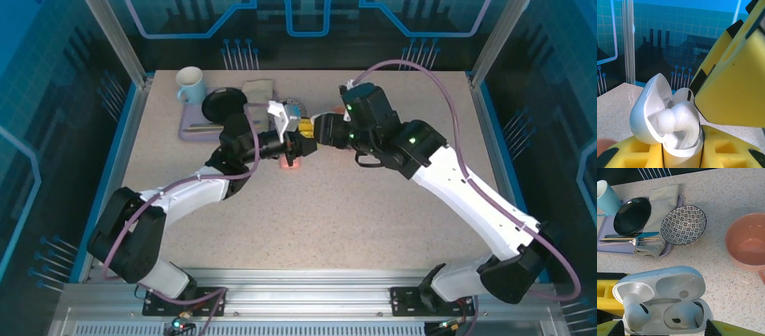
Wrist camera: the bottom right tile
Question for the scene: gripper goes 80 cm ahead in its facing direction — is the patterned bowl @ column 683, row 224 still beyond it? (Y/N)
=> N.
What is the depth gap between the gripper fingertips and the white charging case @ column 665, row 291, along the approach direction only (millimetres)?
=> Counting only the direction the gripper points, the white charging case @ column 665, row 291 is ahead of the jaw tips by 20 mm.
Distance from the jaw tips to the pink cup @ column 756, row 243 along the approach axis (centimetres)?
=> Only counting the approach direction, the pink cup @ column 756, row 243 is forward of the fingertip plane by 29.3 cm.
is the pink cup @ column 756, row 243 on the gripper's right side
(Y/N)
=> Y.
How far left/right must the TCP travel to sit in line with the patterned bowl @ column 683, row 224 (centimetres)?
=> Seen from the wrist camera, the patterned bowl @ column 683, row 224 is offset from the fingertips by 6.0 cm right.
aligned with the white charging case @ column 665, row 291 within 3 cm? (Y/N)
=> Y.
